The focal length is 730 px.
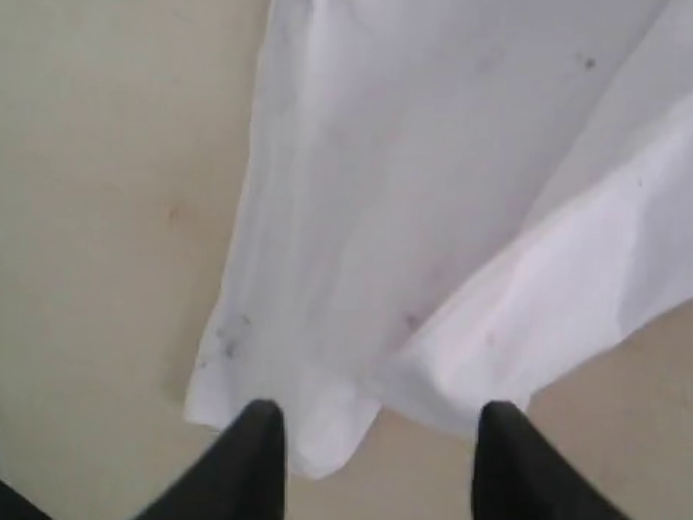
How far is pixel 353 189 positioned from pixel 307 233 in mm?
32

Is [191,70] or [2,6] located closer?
[191,70]

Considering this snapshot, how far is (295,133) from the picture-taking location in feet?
1.20

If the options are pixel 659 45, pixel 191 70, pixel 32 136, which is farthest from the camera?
pixel 32 136

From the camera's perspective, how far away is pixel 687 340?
0.27 m

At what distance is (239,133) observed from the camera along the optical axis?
38.6 cm

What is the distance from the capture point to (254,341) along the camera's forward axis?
37.2 cm

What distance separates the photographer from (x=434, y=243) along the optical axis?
32.2 cm

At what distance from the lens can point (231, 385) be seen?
0.38 m

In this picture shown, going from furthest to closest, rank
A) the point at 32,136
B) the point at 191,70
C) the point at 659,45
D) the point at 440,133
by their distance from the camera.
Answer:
the point at 32,136
the point at 191,70
the point at 440,133
the point at 659,45

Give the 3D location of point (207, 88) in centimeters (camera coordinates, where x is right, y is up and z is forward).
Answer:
(-7.4, 9.2, 39.9)

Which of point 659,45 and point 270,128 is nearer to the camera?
point 659,45

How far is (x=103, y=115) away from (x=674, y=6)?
317mm

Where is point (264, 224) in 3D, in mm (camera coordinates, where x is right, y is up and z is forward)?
(-41, 18, 372)

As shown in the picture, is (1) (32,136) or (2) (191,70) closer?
(2) (191,70)

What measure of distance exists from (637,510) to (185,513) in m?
0.24

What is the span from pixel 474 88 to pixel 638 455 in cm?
16.3

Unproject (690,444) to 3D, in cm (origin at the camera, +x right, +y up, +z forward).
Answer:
(12.6, -6.8, 26.4)

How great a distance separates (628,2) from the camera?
11.07 inches

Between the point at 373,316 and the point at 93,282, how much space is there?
19.4cm

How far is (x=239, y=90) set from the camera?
1.269ft

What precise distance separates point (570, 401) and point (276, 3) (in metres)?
0.24

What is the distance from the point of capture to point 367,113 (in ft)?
1.12
